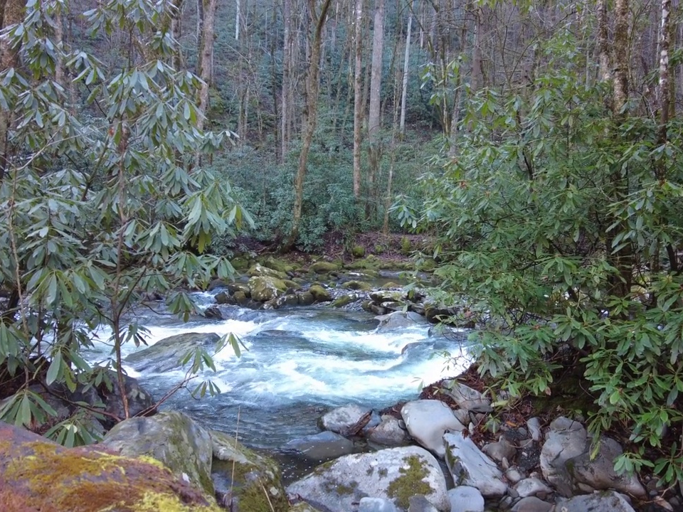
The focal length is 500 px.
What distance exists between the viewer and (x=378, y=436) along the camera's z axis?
5.20 meters

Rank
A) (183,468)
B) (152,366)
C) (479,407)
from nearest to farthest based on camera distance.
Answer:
(183,468) < (479,407) < (152,366)

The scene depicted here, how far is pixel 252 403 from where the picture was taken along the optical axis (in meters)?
6.45

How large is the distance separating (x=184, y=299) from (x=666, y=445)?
3903 mm

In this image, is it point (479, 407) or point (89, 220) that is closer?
point (89, 220)

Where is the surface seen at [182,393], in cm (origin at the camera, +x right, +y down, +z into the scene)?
(-204, 179, 665)

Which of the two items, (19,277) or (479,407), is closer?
(19,277)

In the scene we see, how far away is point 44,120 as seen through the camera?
4.38 meters

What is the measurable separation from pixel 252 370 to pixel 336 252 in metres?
8.97

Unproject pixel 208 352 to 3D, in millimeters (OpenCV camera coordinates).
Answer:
(-2103, 1545, 8173)

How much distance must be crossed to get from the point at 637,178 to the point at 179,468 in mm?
3726

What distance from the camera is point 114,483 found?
157 cm

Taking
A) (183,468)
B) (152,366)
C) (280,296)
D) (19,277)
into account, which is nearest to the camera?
(183,468)

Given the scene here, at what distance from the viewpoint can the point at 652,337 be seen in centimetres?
324

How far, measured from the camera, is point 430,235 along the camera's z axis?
6.62 metres

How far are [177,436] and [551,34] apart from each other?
31.8 feet

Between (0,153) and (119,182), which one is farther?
(0,153)

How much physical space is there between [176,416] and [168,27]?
9.41 ft

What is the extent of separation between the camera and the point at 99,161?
353cm

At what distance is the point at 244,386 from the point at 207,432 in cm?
355

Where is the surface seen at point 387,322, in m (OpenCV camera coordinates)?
(0.90, 1.28, 9.52)

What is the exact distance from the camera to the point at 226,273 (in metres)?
3.31

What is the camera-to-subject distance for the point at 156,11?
11.5 feet
